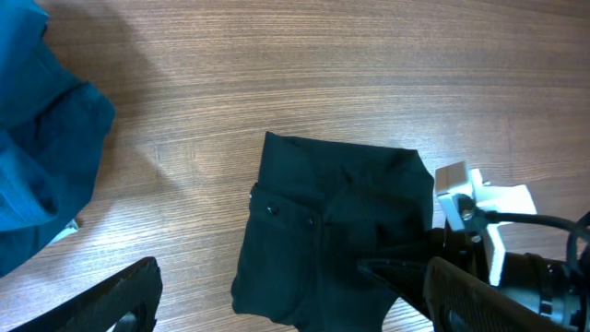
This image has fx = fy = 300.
### Is it a move to the right to line the TCP up with the cloth at (341, 199)?
A. No B. Yes
B

### how far ahead along the gripper direction is the cloth at (341, 199)
A. 279 mm B. 174 mm
B

